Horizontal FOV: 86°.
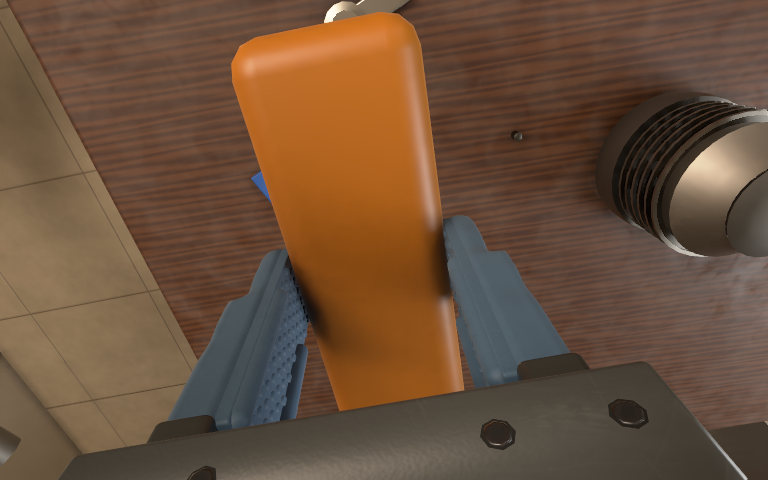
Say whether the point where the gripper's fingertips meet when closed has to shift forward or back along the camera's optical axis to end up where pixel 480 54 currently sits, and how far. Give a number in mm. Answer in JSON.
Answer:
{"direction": "forward", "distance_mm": 374}

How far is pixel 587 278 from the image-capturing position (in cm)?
69.1

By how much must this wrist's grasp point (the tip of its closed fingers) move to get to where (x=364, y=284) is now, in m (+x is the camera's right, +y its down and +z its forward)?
(-0.003, 0.006, -0.014)

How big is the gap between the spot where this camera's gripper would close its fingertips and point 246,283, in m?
0.561

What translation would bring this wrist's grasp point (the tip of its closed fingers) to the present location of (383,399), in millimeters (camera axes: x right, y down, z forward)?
(4, 54, 11)

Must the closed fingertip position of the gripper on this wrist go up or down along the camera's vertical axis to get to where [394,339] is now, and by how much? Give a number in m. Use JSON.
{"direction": "down", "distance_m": 0.027}

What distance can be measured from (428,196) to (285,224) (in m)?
0.046

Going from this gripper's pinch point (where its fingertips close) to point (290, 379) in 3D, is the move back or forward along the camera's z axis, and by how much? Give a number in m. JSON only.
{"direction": "back", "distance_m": 0.033}

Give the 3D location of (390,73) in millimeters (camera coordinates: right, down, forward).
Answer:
(2, -45, 110)

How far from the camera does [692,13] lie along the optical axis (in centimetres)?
51.7

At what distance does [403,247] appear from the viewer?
133mm

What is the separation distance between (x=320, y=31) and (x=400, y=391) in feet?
0.424

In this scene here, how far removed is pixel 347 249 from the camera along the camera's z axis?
0.133m

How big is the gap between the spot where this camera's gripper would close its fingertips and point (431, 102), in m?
0.448

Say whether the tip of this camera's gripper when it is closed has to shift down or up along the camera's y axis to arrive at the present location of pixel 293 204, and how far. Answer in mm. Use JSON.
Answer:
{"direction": "up", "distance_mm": 20}

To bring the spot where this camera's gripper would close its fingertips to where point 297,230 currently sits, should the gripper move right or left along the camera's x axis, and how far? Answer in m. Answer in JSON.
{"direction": "left", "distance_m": 0.023}

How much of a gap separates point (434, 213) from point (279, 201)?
0.049 meters

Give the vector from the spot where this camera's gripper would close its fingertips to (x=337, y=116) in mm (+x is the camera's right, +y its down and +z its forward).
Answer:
(-9, -44, -39)

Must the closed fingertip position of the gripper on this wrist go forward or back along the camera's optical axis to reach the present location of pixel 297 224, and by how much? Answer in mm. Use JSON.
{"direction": "back", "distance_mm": 24}

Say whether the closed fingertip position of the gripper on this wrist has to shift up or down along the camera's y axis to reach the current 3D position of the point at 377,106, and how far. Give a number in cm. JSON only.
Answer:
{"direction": "up", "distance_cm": 4.7}
